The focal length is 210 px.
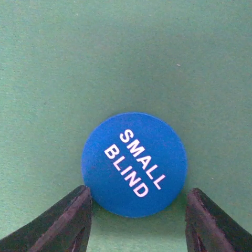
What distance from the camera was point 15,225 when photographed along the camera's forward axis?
0.101m

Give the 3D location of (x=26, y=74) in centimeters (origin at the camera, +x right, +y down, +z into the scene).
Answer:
(-4.8, -2.5, 10.1)

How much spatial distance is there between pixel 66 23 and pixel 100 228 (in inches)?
3.91

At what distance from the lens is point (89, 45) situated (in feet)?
0.326

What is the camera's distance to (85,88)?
3.91 inches

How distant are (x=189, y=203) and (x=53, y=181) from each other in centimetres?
6.4

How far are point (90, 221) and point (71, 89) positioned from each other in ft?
0.203

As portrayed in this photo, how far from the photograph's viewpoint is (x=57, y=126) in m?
0.100

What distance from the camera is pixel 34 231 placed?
5.6cm

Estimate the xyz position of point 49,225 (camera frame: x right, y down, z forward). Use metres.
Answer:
(-0.022, 0.028, 0.059)

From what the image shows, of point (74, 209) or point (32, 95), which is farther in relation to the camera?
point (32, 95)

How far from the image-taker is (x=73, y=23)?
10.0 centimetres

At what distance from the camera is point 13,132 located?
0.102 m

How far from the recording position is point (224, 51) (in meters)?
0.095

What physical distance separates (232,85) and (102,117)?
64mm

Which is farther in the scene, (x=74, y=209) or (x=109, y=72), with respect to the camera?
(x=109, y=72)

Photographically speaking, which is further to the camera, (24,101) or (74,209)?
(24,101)
